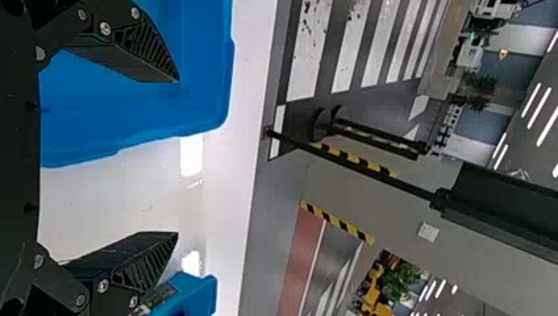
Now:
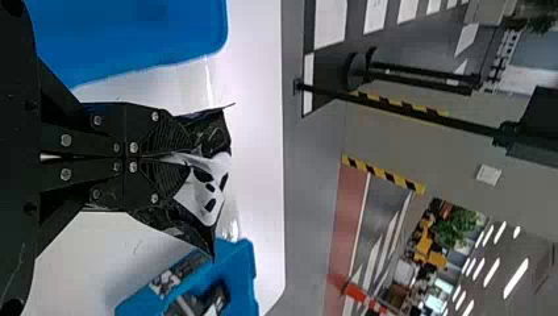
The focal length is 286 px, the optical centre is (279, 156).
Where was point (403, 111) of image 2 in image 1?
[357, 167]
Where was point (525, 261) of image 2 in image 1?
out of view
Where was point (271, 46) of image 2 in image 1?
[254, 116]
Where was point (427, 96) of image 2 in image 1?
[380, 156]
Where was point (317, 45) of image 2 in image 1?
[289, 98]
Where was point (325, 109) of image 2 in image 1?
[289, 157]
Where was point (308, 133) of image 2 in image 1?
[272, 176]
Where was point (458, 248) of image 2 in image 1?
[403, 301]
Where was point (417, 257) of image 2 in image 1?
[365, 308]
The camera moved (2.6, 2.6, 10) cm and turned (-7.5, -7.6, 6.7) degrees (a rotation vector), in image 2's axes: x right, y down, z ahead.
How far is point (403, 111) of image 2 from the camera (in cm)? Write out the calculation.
In image 1: (357, 167)
Lens distortion: small
With the camera's turn undone = (357, 167) rotated by (7.5, 7.6, -6.7) degrees = (399, 117)
Shift in y = 117 - 111 = 6 px, too small to triangulate
Depth ≈ 147.7 cm
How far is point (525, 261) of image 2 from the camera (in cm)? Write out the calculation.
In image 1: out of view, so can't triangulate
Depth ≈ 587.8 cm
